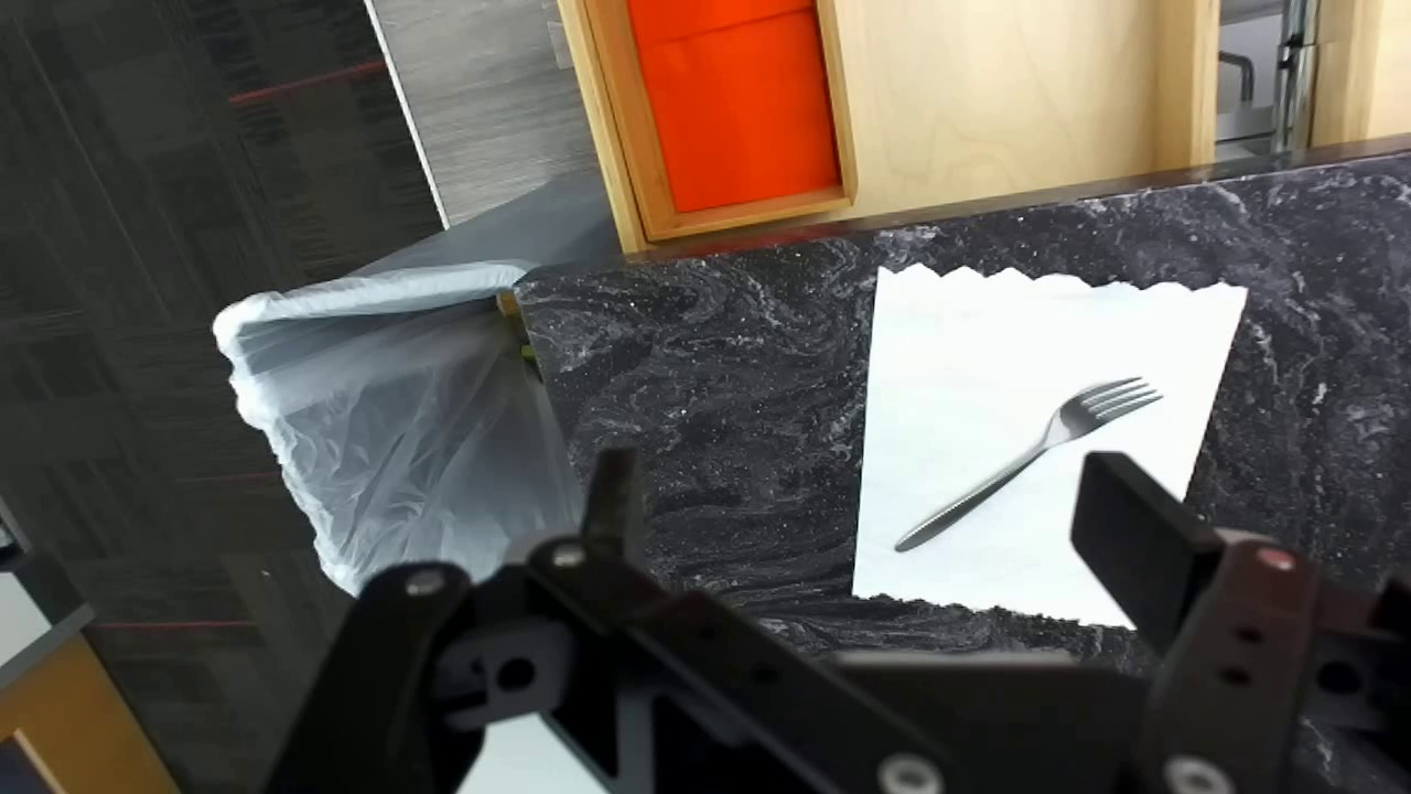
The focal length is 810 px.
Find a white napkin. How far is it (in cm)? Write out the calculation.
Position in the image: (992, 345)
Edges: (865, 430), (1196, 457)
Size in the image = √((1196 − 865)² + (457 − 430)²) = 332 px
Real size ≈ 19.6 cm
Depth = focal length × real size ÷ size in the image = 810 × 19.6 ÷ 332 = 47.8 cm
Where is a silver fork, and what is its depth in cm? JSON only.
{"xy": [1109, 400], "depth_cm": 48.1}
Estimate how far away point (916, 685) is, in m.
0.09
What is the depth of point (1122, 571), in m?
0.14
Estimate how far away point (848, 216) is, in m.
0.59
